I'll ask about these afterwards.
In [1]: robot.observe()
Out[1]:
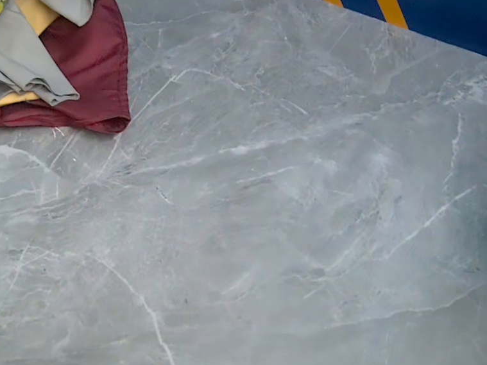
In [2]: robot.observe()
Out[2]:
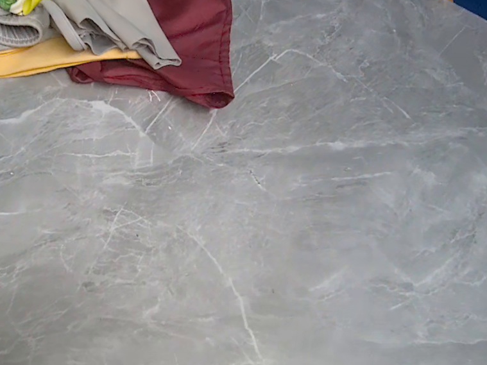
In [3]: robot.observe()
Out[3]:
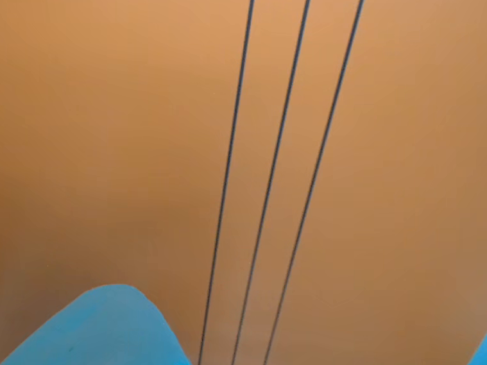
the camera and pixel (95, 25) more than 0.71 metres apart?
no
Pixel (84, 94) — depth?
0.328 metres
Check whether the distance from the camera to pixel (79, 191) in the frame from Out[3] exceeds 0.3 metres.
yes
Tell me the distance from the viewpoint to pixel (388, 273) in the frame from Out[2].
0.341 metres
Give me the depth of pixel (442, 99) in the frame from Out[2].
0.453 metres
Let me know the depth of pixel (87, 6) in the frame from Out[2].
0.328 metres
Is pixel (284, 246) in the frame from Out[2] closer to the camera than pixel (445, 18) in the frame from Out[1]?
yes
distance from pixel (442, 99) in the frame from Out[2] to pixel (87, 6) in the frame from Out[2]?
0.330 metres
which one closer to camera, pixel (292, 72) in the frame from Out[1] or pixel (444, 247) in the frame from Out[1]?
pixel (444, 247) in the frame from Out[1]
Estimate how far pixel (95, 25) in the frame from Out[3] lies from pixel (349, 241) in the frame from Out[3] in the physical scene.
0.286 metres
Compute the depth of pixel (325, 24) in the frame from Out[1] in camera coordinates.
0.519 metres
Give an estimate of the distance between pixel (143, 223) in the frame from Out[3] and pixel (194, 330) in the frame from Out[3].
0.146 metres
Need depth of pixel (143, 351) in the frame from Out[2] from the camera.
0.258 metres
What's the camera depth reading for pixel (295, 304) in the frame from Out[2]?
0.306 metres
